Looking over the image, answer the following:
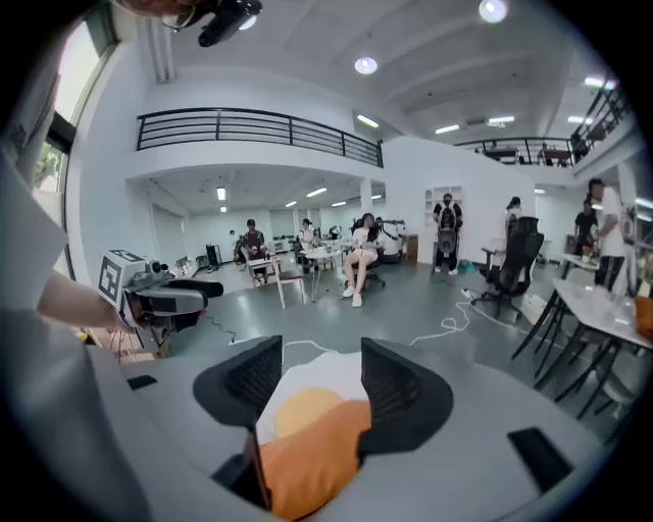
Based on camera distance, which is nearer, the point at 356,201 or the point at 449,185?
the point at 449,185

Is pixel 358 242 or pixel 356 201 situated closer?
pixel 358 242

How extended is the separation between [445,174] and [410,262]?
93.08 inches

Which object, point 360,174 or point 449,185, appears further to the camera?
point 360,174

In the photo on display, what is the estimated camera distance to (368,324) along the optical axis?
1523mm

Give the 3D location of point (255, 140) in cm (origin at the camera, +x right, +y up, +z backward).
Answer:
(-134.1, 246.6, -244.0)

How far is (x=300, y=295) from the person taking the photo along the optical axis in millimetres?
2413

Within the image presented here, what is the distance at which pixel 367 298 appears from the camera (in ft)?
6.910

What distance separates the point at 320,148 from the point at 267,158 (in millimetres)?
1518

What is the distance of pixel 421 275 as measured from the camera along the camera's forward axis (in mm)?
2664

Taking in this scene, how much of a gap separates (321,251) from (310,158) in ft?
7.670

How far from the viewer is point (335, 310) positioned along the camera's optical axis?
73.92 inches

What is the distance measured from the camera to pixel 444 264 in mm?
3150

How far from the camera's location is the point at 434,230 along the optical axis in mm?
3350

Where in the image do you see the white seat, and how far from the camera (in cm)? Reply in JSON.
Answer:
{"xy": [317, 370], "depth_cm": 77.9}

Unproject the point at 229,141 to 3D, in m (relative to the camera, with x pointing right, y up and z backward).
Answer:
(-1.675, 2.191, -2.063)

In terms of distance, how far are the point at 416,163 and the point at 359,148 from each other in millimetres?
1755

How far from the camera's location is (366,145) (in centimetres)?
410.5

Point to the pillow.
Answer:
(306, 464)
